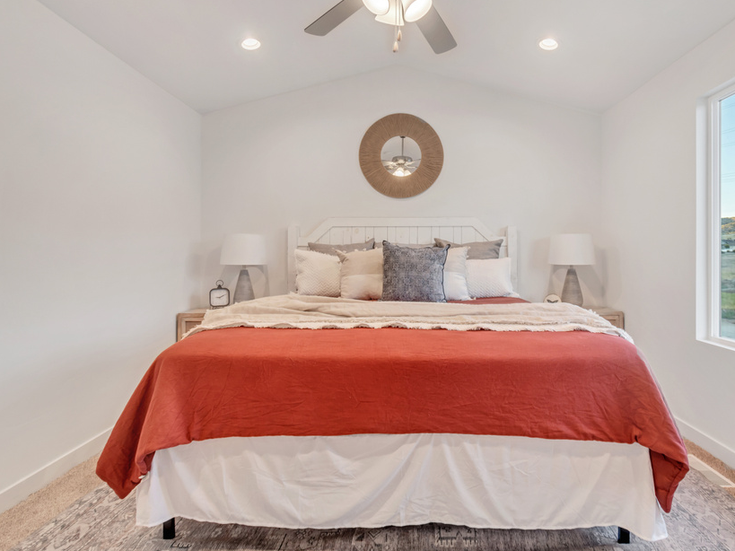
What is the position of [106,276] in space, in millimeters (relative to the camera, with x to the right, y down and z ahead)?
(-1570, 4, 2575)

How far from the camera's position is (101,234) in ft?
8.31

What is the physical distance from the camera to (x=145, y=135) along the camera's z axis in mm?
2920

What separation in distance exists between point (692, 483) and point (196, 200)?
391cm

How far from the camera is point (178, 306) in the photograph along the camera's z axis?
10.9 feet

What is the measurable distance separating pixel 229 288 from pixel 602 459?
3106 mm

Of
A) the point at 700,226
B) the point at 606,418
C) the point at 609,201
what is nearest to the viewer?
the point at 606,418

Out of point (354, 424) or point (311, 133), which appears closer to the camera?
point (354, 424)

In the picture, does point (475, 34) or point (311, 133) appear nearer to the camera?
point (475, 34)

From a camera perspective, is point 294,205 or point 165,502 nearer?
point 165,502

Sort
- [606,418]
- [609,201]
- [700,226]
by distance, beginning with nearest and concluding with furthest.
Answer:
[606,418]
[700,226]
[609,201]

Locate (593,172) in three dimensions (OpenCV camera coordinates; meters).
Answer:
(2.05, -0.93, 3.43)

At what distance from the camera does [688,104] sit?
2329mm

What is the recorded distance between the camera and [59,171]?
7.35ft

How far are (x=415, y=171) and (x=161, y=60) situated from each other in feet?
6.62

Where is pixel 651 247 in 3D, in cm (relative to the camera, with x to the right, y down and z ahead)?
(205, -20, 272)

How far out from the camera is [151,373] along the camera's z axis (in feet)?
5.27

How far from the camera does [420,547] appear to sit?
153 centimetres

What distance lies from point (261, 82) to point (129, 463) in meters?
2.84

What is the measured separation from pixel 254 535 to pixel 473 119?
334 cm

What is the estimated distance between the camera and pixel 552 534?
5.12 feet

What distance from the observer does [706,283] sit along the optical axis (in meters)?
2.29

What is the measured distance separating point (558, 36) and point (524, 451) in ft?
8.21
